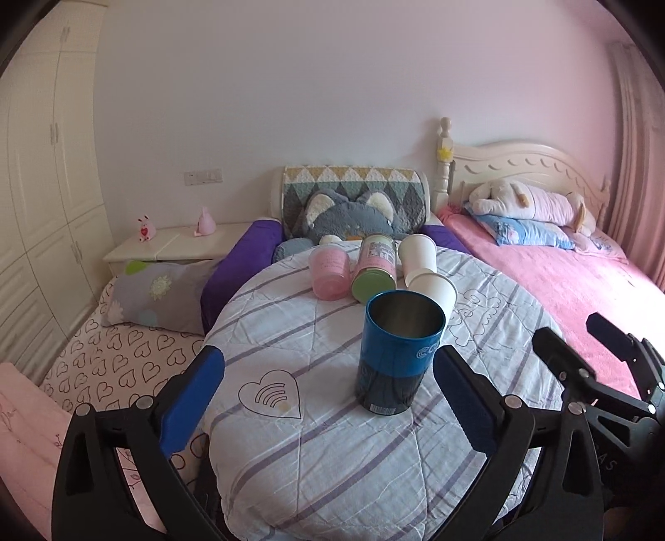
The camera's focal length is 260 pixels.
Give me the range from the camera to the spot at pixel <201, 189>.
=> 1.297 metres.
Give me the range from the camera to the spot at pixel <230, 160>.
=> 1.222 metres.
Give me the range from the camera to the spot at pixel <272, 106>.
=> 1.079 metres.
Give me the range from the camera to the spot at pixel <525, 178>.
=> 1.121 metres.
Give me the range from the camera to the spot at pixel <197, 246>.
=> 1.152 metres.
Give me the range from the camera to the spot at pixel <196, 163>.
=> 1.222 metres.
